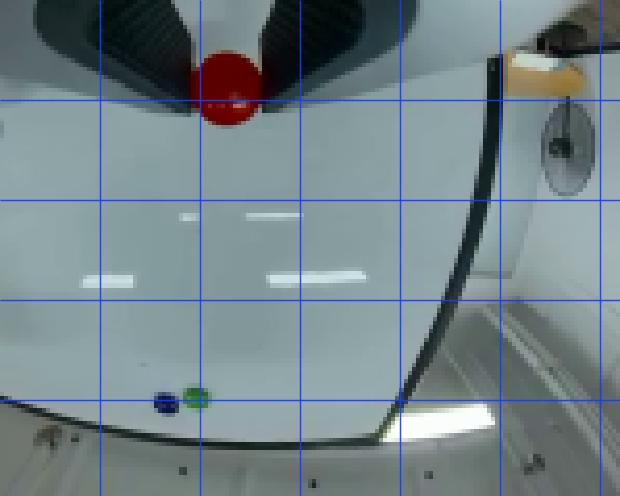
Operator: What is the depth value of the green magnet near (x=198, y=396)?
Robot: 23.7 cm
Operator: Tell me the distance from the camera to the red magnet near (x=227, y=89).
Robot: 9.7 cm
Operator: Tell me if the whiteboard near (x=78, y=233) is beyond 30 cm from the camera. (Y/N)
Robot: N
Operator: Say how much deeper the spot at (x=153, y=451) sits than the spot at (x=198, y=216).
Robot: 152.1 cm
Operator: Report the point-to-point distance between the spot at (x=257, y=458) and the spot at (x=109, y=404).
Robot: 223.7 cm
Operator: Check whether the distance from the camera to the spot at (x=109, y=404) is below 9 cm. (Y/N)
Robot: N
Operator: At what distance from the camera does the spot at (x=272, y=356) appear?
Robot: 24.1 cm
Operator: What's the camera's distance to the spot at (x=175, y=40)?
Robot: 7.6 cm
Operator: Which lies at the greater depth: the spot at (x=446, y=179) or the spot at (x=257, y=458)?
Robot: the spot at (x=257, y=458)
